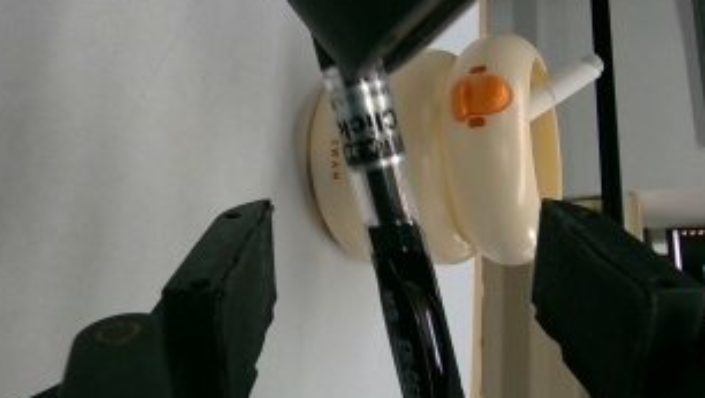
**Give me the range from the camera to point [572, 348]. Tell me briefly.**
8.3 centimetres or so.

**What's the z-distance of the white stick seen at [567, 79] from the camera? Answer in a sentence.**
It's 23.1 centimetres away.

**Point [355, 120] and point [194, 106]: how much farther off is the second one? Answer in a sentence.**
Point [194, 106] is 8.5 centimetres farther back.

**What's nearer the camera in this picture, the pen seen at [374, 148] or point [620, 362]? Tell me briefly.**
Should be point [620, 362].

**Depth check: which is nearer the camera, point [8, 155] or point [199, 90]? Answer in a sentence.**
The nearer one is point [8, 155].

**Please report the distance between the lens and point [217, 10]. Tell me briefly.**
Around 19.0 centimetres.

